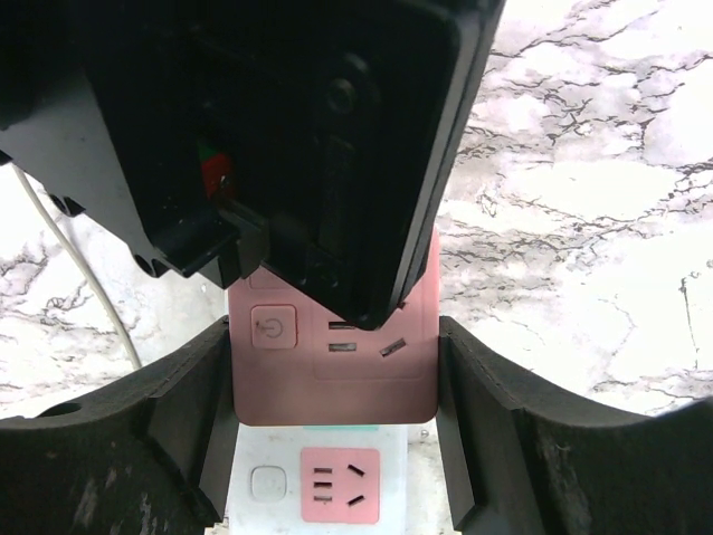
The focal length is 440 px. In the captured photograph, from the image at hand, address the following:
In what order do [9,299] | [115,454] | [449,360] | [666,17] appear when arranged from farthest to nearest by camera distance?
[9,299], [666,17], [449,360], [115,454]

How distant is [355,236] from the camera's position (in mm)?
65

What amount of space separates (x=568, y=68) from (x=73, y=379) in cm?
28.7

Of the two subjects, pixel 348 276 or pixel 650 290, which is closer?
pixel 348 276

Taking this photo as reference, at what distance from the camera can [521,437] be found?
6.3cm

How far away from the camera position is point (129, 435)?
6.9cm

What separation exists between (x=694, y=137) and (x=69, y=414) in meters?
0.254

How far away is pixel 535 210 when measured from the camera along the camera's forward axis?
0.673 feet

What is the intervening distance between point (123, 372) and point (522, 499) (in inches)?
8.44

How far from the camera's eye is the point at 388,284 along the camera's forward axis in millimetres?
68

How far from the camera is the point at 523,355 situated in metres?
0.210

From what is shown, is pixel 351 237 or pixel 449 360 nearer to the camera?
pixel 351 237

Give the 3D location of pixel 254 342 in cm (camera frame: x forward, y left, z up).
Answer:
(12.4, 2.9, -2.1)

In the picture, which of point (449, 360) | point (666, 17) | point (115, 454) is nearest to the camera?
point (115, 454)

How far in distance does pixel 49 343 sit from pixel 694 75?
1.108 feet

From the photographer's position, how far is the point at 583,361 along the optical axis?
0.684 feet

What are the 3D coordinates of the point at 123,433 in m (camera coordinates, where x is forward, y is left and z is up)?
(0.067, 0.036, -0.026)

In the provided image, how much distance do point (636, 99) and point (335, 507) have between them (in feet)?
0.752

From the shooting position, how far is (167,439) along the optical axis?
0.081 metres

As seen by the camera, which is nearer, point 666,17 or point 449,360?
point 449,360

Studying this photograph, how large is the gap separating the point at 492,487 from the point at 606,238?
0.544ft

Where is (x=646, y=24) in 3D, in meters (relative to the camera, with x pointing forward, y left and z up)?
(0.197, -0.132, 0.111)

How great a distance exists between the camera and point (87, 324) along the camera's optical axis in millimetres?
221
